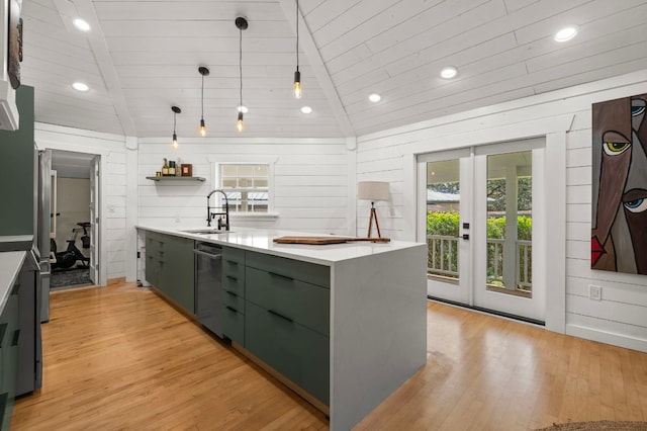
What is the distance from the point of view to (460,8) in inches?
97.0

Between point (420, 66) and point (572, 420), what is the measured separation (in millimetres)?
3016

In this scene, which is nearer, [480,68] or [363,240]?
[363,240]

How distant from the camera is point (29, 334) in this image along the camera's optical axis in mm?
1774

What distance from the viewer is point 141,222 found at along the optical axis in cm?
462

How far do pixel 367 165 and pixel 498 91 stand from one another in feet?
6.11

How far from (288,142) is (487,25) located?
9.63 feet

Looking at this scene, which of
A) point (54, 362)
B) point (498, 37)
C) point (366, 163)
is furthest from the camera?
point (366, 163)

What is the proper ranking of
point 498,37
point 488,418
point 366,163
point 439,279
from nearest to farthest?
point 488,418
point 498,37
point 439,279
point 366,163

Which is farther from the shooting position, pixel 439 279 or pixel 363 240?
pixel 439 279

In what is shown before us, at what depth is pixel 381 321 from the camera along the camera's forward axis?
172 cm

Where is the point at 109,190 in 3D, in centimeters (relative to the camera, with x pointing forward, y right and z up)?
(442, -315, 36)

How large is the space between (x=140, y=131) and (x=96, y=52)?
1404 mm

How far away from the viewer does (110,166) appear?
444cm

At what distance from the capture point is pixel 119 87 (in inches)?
147

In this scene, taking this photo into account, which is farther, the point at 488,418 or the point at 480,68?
the point at 480,68

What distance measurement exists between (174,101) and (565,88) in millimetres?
4408

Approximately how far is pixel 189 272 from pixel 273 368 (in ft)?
4.73

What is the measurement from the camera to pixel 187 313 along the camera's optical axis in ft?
10.5

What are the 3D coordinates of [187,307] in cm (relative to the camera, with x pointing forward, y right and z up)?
(291, -132, -89)

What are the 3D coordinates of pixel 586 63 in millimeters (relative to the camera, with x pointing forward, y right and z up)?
(2510, 2201, 1271)

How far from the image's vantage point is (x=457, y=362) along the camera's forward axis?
86.3 inches

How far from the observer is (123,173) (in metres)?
4.55
